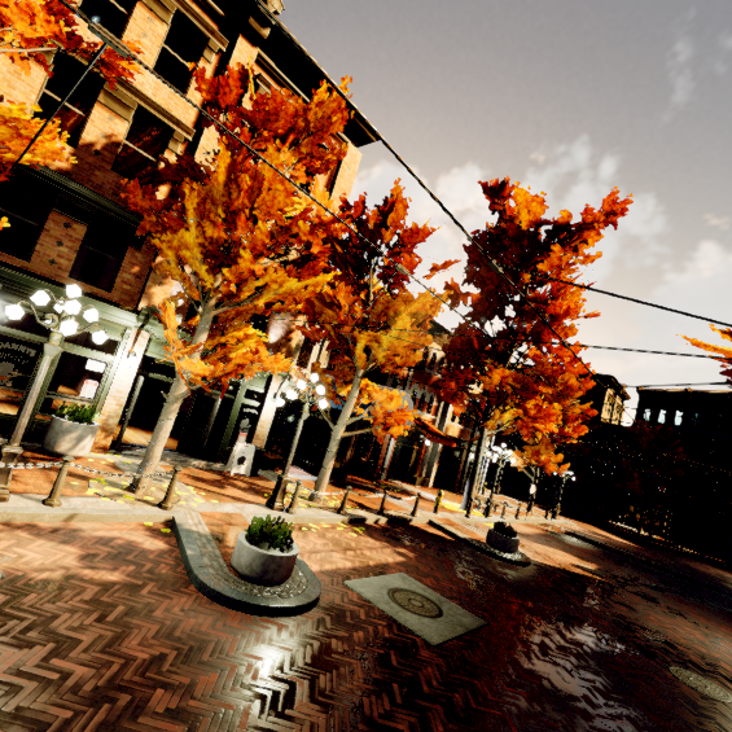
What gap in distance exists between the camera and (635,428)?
129ft

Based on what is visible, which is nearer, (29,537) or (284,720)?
(284,720)

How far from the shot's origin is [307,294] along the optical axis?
1008 centimetres

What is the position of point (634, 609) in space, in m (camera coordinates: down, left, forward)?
(6.98, -7.70, 12.23)

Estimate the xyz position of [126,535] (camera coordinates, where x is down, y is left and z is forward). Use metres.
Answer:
(2.90, 4.11, 7.07)

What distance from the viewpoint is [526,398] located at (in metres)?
18.6

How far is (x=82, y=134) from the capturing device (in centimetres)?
1001

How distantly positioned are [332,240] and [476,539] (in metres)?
11.5

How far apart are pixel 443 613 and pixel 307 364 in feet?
35.1

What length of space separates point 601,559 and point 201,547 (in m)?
18.9

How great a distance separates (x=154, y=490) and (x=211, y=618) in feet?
16.0

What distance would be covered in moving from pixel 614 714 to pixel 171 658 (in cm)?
623

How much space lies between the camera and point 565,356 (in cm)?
1874

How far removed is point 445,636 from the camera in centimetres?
692

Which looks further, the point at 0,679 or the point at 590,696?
the point at 590,696

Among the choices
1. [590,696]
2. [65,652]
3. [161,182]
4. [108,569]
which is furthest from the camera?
[161,182]

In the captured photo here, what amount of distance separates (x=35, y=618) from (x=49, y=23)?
28.2 feet

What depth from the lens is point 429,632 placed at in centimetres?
689

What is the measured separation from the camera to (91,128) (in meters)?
10.1

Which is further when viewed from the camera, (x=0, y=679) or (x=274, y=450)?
(x=274, y=450)

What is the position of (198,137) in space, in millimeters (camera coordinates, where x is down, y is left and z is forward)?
(-6724, 4918, 11969)

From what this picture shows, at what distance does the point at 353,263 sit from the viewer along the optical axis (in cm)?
1404

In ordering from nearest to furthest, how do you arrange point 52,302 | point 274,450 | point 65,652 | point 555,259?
point 65,652, point 52,302, point 274,450, point 555,259
